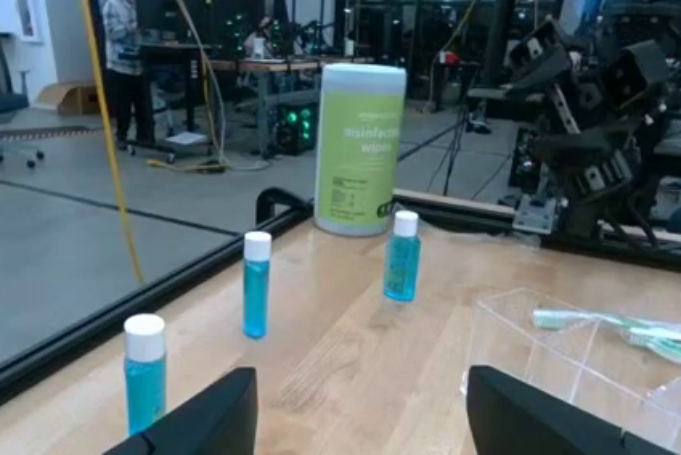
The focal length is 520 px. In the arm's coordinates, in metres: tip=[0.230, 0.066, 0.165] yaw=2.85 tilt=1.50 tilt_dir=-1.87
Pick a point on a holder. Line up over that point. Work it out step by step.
Holder: pixel (548, 344)
Spot straight below the gripper: below the image
Offset right in the image ≈ 0.219 m
Offset up in the image ≈ 0.333 m
Image right, in the arm's axes = (cos(yaw), sin(yaw)) = (cos(2.85), sin(2.85)) = (-0.958, 0.287)
Image up, in the arm's axes = (-sin(yaw), cos(yaw)) = (-0.287, -0.958)
Move = offset right × image right + offset up × image up = 0.219 × (-0.958, 0.287) + 0.333 × (-0.287, -0.958) = (-0.305, -0.256) m
Target = tip + move = (0.230, 0.066) + (-0.305, -0.256) = (-0.075, -0.190) m
Distance to move = √((-0.305)² + (-0.256)²) = 0.398 m
Lined up to begin with (within 0.02 m)? 0.398 ≥ 0.02, so no
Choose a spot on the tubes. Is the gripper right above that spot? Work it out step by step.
Tubes: pixel (257, 286)
Spot straight below the gripper: below the image
Offset right in the image ≈ -0.053 m
Offset up in the image ≈ 0.325 m
Image right, in the arm's axes = (cos(yaw), sin(yaw)) = (cos(2.85), sin(2.85)) = (-0.958, 0.287)
Image up, in the arm's axes = (-sin(yaw), cos(yaw)) = (-0.287, -0.958)
Move = offset right × image right + offset up × image up = -0.053 × (-0.958, 0.287) + 0.325 × (-0.287, -0.958) = (-0.043, -0.327) m
Target = tip + move = (0.230, 0.066) + (-0.043, -0.327) = (0.187, -0.261) m
Distance to move = √((-0.043)² + (-0.327)²) = 0.330 m
Lined up (within 0.02 m)? 0.330 ≥ 0.02, so no
